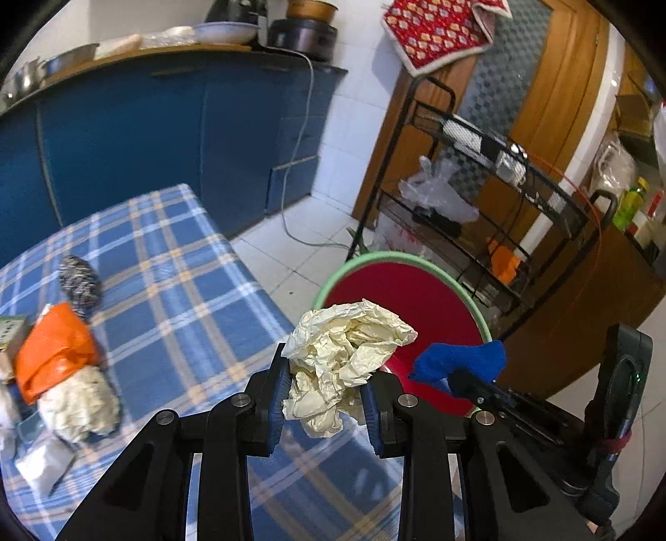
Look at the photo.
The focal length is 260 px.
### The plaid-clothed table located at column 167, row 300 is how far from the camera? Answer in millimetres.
207 mm

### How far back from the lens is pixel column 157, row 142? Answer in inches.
19.1 in

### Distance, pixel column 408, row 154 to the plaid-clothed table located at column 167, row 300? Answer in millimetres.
1136 mm

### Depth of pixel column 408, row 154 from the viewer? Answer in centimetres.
101.9 cm

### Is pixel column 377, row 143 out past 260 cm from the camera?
nope

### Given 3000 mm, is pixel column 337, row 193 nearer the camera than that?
yep

